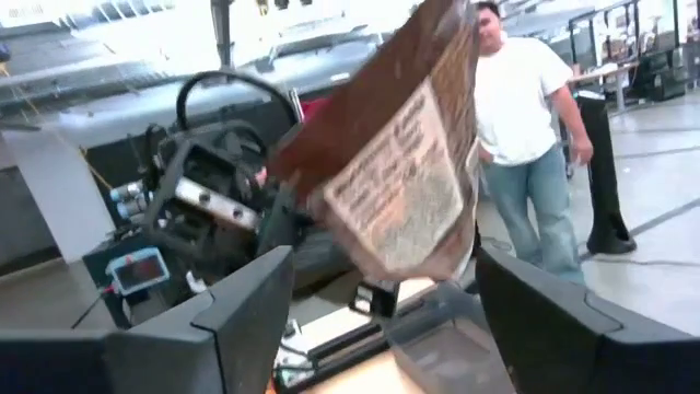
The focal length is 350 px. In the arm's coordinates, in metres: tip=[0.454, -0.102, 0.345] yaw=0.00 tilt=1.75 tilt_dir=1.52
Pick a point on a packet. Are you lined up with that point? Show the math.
Packet: at (380, 171)
Where the gripper would land, going straight down: (386, 258)
Error right in the picture ≈ 0.006 m
Error up in the picture ≈ -0.006 m (measured in the arm's xy plane; from this camera angle, the point appears above the landing spot)
Picture right, in the arm's axes = (cos(yaw), sin(yaw)) = (cos(0.00), sin(0.00)) = (1.000, 0.000)
Picture up, in the arm's axes = (-sin(yaw), cos(yaw)) = (0.000, 1.000)
Move = error right × picture right + error up × picture up = 0.006 × (1.000, 0.000) + (-0.006) × (0.000, 1.000) = (0.006, -0.006) m
Goal = tip + move = (0.454, -0.102) + (0.006, -0.006) = (0.460, -0.108) m
Length of the move = √(0.006² + (-0.006)²) = 0.008 m
Lined up (within 0.02 m)? 0.008 < 0.02, so yes
